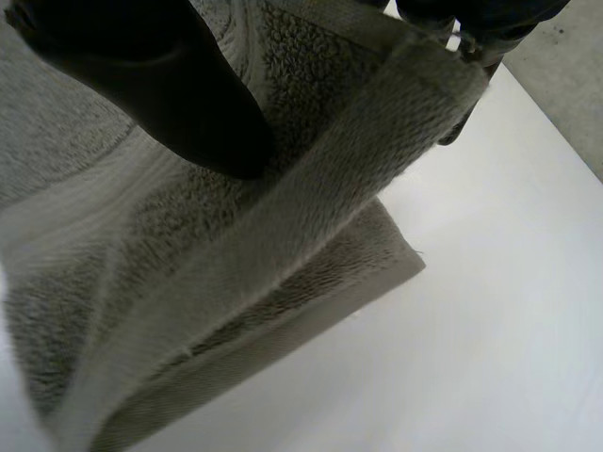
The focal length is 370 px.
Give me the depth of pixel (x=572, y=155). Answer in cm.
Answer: ~53.3 cm
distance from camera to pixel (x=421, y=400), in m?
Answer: ~0.261 m
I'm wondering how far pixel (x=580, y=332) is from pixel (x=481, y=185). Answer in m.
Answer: ~0.169 m
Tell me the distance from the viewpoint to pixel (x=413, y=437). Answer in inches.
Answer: ~9.8 in
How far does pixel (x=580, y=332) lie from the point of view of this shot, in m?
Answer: ~0.353 m
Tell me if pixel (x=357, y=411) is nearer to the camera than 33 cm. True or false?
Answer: true
